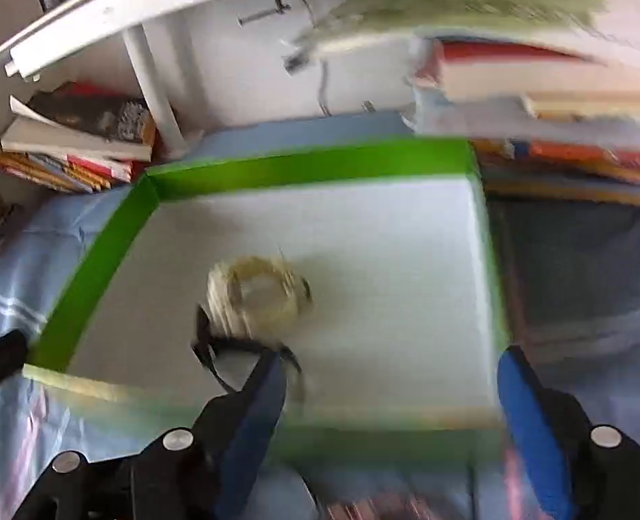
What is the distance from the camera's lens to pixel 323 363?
0.254 metres

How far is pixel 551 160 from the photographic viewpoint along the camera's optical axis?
0.292 meters

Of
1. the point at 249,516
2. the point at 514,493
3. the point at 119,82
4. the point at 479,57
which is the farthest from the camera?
the point at 119,82

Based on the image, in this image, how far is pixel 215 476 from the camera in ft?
0.227

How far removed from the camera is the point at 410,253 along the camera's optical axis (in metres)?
0.299

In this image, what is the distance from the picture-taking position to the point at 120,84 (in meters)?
0.562

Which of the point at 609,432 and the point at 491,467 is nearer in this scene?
the point at 609,432

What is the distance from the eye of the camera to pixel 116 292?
0.306m

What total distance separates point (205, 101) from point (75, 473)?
1.914 feet

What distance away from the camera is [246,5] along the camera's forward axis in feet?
1.491

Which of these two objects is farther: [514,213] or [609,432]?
[514,213]

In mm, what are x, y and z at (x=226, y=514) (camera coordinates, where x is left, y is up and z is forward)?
(19, -46, 66)

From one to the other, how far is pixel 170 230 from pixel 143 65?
0.831 ft

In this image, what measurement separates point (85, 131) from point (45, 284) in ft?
0.655

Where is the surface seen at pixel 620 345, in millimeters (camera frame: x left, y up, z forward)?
(-175, -53, 199)

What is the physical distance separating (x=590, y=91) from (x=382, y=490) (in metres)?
0.268

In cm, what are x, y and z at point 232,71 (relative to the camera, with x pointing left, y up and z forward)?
(12.9, 25.4, 52.9)

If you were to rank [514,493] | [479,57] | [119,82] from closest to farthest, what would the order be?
1. [514,493]
2. [479,57]
3. [119,82]

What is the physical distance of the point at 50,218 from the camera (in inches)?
19.65

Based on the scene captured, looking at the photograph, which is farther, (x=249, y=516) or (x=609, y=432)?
(x=249, y=516)

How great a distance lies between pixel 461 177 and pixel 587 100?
109 millimetres

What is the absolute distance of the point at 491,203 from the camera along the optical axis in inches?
12.07

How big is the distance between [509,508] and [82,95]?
0.679 meters
